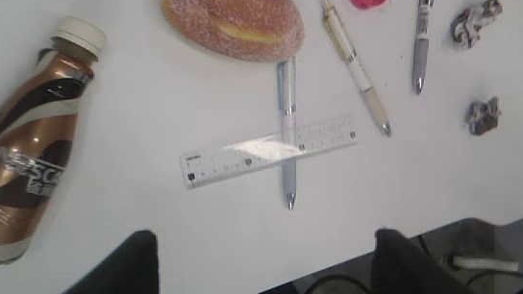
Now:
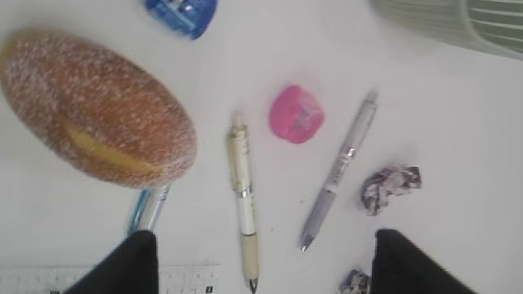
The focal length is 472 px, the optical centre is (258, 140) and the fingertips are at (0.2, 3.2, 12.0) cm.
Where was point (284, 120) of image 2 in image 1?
out of view
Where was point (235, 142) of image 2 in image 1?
[329, 21]
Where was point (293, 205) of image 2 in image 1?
[395, 60]
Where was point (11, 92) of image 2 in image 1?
[178, 16]
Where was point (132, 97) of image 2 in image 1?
out of view
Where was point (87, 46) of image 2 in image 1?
out of view
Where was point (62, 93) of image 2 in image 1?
[208, 0]
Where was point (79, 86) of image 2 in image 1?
out of view
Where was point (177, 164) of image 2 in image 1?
[293, 34]
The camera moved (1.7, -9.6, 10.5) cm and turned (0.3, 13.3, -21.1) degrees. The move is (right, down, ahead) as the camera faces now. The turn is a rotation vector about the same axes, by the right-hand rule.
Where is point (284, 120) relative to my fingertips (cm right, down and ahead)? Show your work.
In image 1: out of view, so can't triangulate
Depth ≈ 34.0 cm
Right of the camera = (x − centre x) × depth / focal length = (284 − 258) × 34.0 / 472 = 1.9 cm
Down from the camera = (y − centre y) × depth / focal length = (120 − 140) × 34.0 / 472 = -1.4 cm
From the fingertips = (right, down, depth) − fingertips = (1.9, -1.4, 34.0) − (0.2, 3.2, 12.0) = (1.7, -4.6, 22.0) cm
Would the fingertips close on that exact spot? no
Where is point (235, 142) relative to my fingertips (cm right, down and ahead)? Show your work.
In image 1: (329, 21)
Lens distortion: small
Corrected for the turn = (329, 21) rotated by (-0.3, -13.3, 21.1) degrees = (258, 39)
Parallax in y = 39 − 142 = -103 px
Pixels from centre = 39 − 140 = -101 px
Depth = (focal length × move down − pixels from centre × move ahead) / parallax = (472 × (-9.6) − (-101) × 10.5) / (-103) = (-4531.2 − (-1060.5)) / (-103) = -3470.7 / (-103) = 33.7 cm
Right of the camera = (x − centre x) × depth / focal length = (235 − 258) × 33.7 / 472 = -1.6 cm
Down from the camera = (y − centre y) × depth / focal length = (142 − 140) × 33.7 / 472 = 0.1 cm
From the fingertips = (right, down, depth) − fingertips = (-1.6, 0.1, 33.7) − (0.2, 3.2, 12.0) = (-1.8, -3.1, 21.7) cm
Would the fingertips close on that exact spot? no
